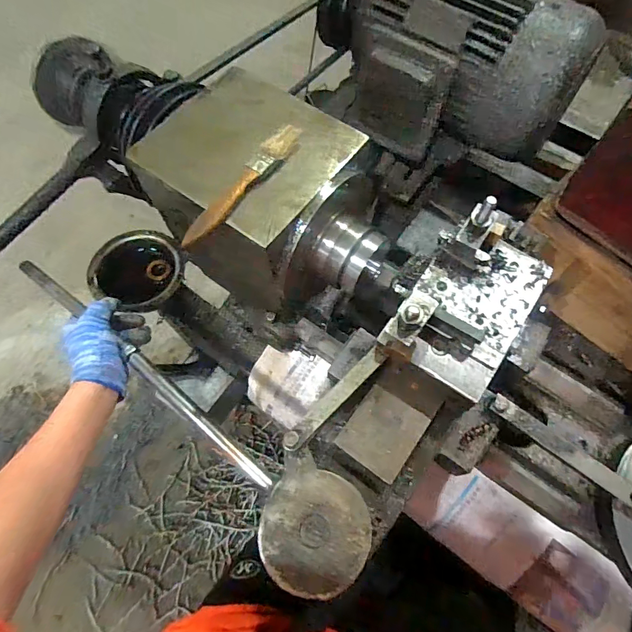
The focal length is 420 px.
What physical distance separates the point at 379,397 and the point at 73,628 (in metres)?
1.225

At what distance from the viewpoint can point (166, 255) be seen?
2.177ft

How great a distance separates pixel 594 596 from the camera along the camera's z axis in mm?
475

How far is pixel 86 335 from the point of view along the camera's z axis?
466 mm

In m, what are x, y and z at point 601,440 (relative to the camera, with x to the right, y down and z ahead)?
(0.317, 0.138, 0.454)

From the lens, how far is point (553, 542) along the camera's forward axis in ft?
1.595

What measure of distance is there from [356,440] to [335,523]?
0.077 metres

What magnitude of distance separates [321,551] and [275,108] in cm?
41.6

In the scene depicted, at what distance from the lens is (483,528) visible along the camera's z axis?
1.656ft

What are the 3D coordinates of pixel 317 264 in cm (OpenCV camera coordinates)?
(0.2, -5.1, 41.6)

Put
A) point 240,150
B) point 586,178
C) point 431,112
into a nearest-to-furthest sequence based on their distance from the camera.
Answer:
1. point 240,150
2. point 586,178
3. point 431,112

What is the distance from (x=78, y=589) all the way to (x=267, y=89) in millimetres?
1335

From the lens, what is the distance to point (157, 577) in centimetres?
115.0

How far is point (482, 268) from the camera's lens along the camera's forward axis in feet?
1.446

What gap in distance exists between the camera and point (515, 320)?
42.1 cm

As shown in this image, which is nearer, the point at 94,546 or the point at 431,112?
the point at 431,112

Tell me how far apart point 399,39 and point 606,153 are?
0.889ft

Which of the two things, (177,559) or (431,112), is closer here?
(431,112)

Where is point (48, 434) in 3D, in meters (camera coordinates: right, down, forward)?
(-0.245, 0.109, 0.404)

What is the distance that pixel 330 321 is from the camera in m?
0.538

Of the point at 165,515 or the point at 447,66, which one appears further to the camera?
the point at 165,515

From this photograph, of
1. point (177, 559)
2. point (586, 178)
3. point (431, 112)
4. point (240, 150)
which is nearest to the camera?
point (240, 150)

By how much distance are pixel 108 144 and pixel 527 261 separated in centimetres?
49.3
